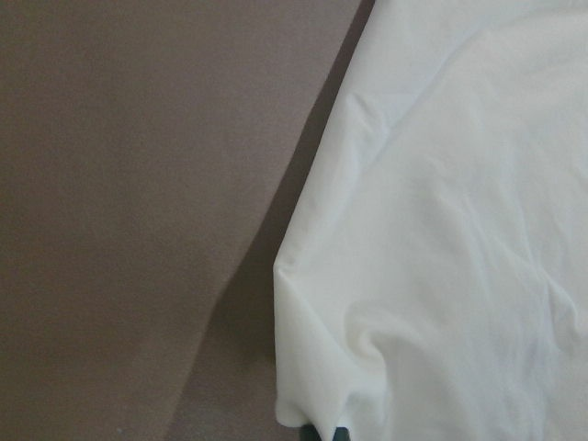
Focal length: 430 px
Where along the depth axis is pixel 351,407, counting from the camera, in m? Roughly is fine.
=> Pixel 351,407 sits about 0.18 meters away.
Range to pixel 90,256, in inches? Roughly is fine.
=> Depth: 6 inches.
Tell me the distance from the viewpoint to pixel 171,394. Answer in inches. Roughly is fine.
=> It's roughly 7 inches from the lens.
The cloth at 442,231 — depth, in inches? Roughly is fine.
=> Estimated at 10 inches.
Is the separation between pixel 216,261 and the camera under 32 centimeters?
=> Yes.
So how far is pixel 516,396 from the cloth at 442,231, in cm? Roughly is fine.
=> That's roughly 12 centimeters.
